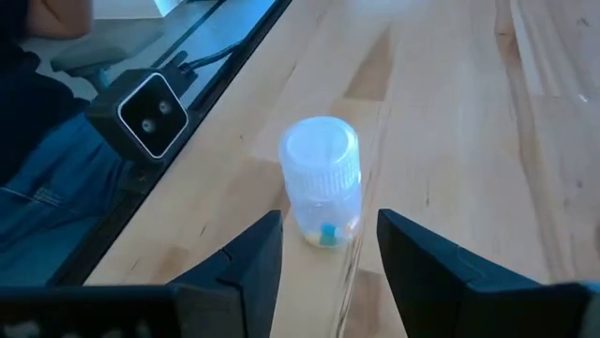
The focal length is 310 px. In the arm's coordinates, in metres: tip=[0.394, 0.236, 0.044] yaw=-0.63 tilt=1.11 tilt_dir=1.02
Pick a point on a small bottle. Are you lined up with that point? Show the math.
Small bottle: at (320, 160)
Spot straight below the gripper: (344, 278)
Error right in the image ≈ -0.003 m
Error up in the image ≈ 0.020 m
Image right, in the arm's axes = (cos(yaw), sin(yaw)) = (cos(-0.63), sin(-0.63)) = (0.808, -0.589)
Image up, in the arm's axes = (-sin(yaw), cos(yaw)) = (0.589, 0.808)
Move = error right × image right + error up × image up = -0.003 × (0.808, -0.589) + 0.020 × (0.589, 0.808) = (0.009, 0.018) m
Goal = tip + move = (0.394, 0.236) + (0.009, 0.018) = (0.403, 0.254) m
Distance to move = √(0.009² + 0.018²) = 0.02012 m
Lined up (within 0.02 m)? 0.02012 ≥ 0.02, so no
